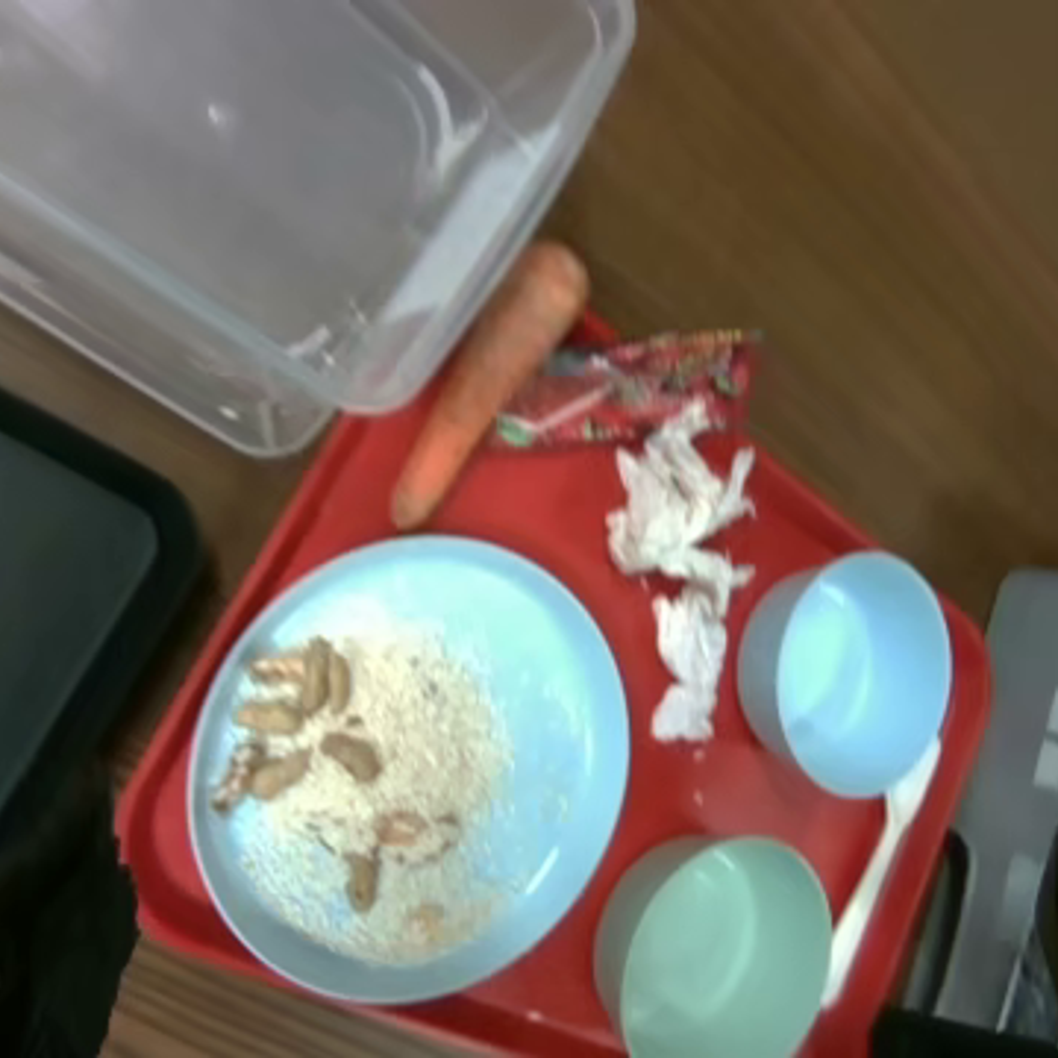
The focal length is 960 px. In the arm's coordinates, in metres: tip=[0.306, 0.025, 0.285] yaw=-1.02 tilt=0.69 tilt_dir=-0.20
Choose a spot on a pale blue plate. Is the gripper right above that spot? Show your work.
Pale blue plate: pixel (445, 583)
Spot straight below the gripper: (195, 636)
Offset right in the image ≈ 0.096 m
Offset up in the image ≈ 0.020 m
Image right, in the arm's axes = (cos(yaw), sin(yaw)) = (cos(-1.02), sin(-1.02)) = (0.523, -0.852)
Image up, in the arm's axes = (-sin(yaw), cos(yaw)) = (0.852, 0.523)
Move = offset right × image right + offset up × image up = 0.096 × (0.523, -0.852) + 0.020 × (0.852, 0.523) = (0.067, -0.071) m
Goal = tip + move = (0.306, 0.025) + (0.067, -0.071) = (0.373, -0.046) m
Distance to move = √(0.067² + (-0.071)²) = 0.098 m
Lined up (within 0.02 m)? 0.098 ≥ 0.02, so no
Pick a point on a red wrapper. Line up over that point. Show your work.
Red wrapper: pixel (606, 392)
Spot straight below the gripper: (195, 636)
Offset right in the image ≈ 0.169 m
Offset up in the image ≈ 0.105 m
Image right, in the arm's axes = (cos(yaw), sin(yaw)) = (cos(-1.02), sin(-1.02)) = (0.523, -0.852)
Image up, in the arm's axes = (-sin(yaw), cos(yaw)) = (0.852, 0.523)
Move = offset right × image right + offset up × image up = 0.169 × (0.523, -0.852) + 0.105 × (0.852, 0.523) = (0.178, -0.089) m
Goal = tip + move = (0.306, 0.025) + (0.178, -0.089) = (0.484, -0.064) m
Distance to move = √(0.178² + (-0.089)²) = 0.199 m
Lined up to begin with (within 0.02 m)? 0.199 ≥ 0.02, so no
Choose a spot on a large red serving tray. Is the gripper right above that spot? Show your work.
Large red serving tray: pixel (536, 498)
Spot straight below the gripper: (195, 636)
Offset right in the image ≈ 0.142 m
Offset up in the image ≈ 0.057 m
Image right, in the arm's axes = (cos(yaw), sin(yaw)) = (cos(-1.02), sin(-1.02)) = (0.523, -0.852)
Image up, in the arm's axes = (-sin(yaw), cos(yaw)) = (0.852, 0.523)
Move = offset right × image right + offset up × image up = 0.142 × (0.523, -0.852) + 0.057 × (0.852, 0.523) = (0.123, -0.091) m
Goal = tip + move = (0.306, 0.025) + (0.123, -0.091) = (0.429, -0.066) m
Distance to move = √(0.123² + (-0.091)²) = 0.153 m
Lined up (within 0.02 m)? 0.153 ≥ 0.02, so no
